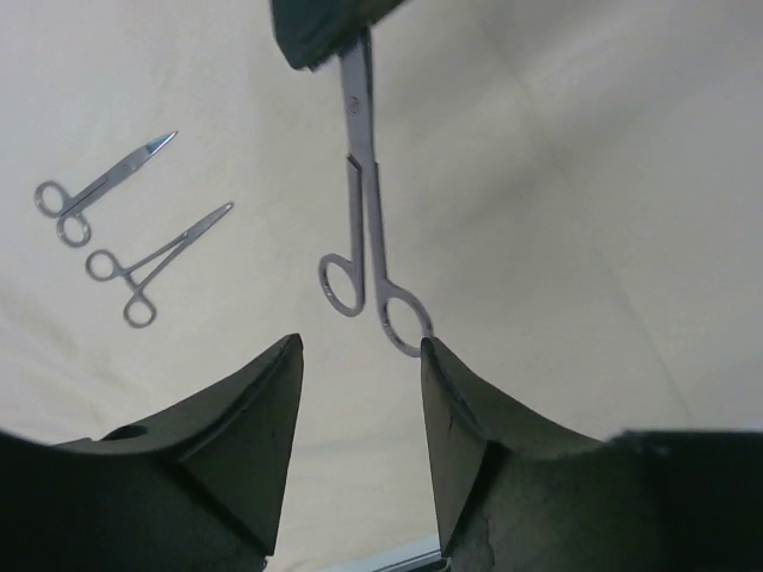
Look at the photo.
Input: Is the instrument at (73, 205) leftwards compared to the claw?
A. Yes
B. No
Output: A. Yes
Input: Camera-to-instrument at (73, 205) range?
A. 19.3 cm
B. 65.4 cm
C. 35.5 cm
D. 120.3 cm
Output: C. 35.5 cm
